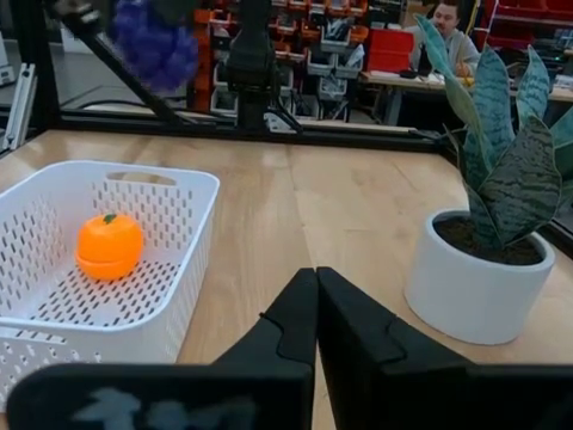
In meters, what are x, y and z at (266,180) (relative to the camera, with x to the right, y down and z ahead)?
(-0.028, -0.047, 0.539)

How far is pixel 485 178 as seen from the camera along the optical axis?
10.84 inches

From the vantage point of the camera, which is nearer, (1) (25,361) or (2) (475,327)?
(1) (25,361)

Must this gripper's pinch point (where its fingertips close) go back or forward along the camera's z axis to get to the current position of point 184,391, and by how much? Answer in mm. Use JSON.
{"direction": "back", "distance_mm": 75}

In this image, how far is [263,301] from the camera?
321 millimetres

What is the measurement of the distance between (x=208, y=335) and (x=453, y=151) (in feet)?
1.943

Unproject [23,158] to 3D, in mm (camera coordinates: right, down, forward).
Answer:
(-369, -79, 526)

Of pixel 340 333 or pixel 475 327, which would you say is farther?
pixel 475 327

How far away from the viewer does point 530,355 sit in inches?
11.72

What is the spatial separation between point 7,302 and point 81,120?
473 mm

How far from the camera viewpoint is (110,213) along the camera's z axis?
0.340 m

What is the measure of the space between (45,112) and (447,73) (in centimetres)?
63.3

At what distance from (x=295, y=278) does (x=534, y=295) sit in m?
0.267

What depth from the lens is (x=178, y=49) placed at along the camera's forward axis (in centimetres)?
25.3

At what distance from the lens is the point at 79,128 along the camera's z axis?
25.63 inches

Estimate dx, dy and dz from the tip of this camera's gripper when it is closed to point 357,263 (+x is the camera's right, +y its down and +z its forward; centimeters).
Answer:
(6.2, 2.9, 27.4)

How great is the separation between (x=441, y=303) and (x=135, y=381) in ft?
1.010

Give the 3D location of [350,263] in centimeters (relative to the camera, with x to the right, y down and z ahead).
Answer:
(6.3, 4.8, 38.2)

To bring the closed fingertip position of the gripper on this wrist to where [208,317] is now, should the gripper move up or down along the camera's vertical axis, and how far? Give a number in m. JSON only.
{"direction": "down", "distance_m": 0.061}

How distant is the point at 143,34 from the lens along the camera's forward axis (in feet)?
0.775

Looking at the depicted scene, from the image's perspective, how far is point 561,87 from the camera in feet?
7.776

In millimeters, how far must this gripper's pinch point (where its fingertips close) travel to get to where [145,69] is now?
211

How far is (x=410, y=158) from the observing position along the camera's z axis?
0.681 meters

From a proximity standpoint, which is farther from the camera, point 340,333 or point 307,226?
point 307,226

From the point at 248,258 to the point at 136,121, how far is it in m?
0.431

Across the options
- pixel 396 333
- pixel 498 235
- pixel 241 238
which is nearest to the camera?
pixel 396 333

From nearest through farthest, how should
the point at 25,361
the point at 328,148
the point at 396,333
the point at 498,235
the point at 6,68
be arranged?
1. the point at 396,333
2. the point at 25,361
3. the point at 498,235
4. the point at 328,148
5. the point at 6,68
